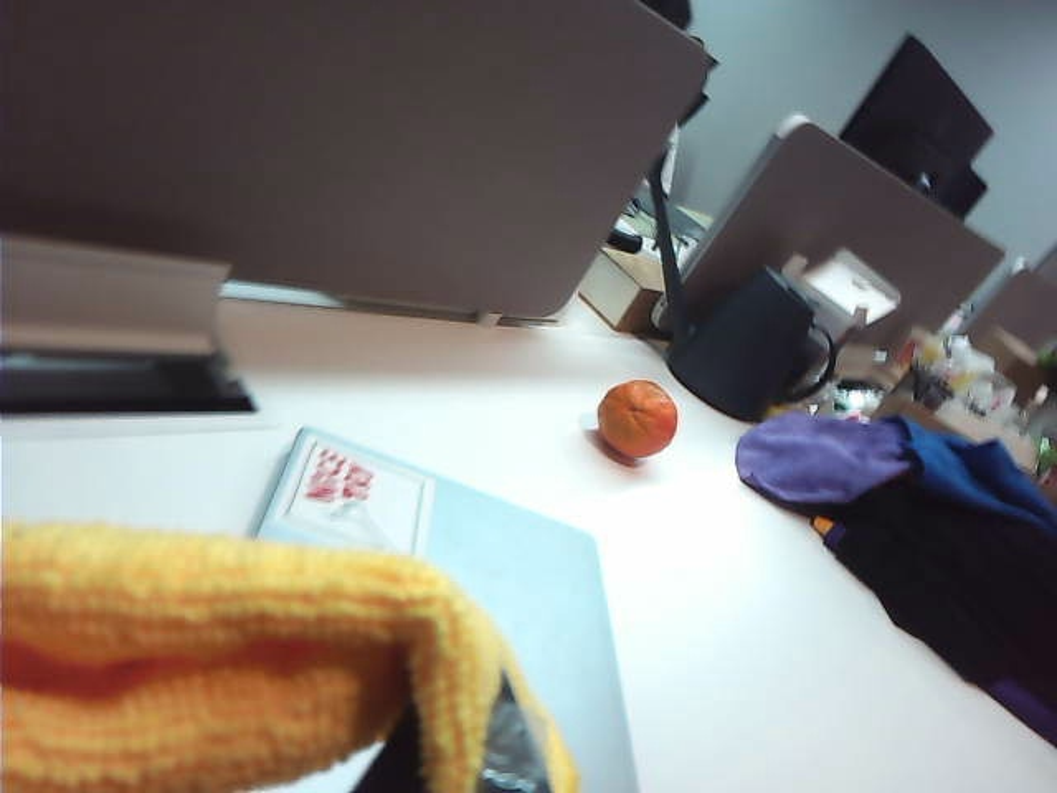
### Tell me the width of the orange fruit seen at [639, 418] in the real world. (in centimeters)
8.5 centimeters

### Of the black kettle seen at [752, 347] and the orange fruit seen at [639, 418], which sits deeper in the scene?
the black kettle

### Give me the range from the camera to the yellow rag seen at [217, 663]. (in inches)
3.5 inches

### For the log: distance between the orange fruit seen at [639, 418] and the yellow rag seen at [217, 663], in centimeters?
63.9 centimeters

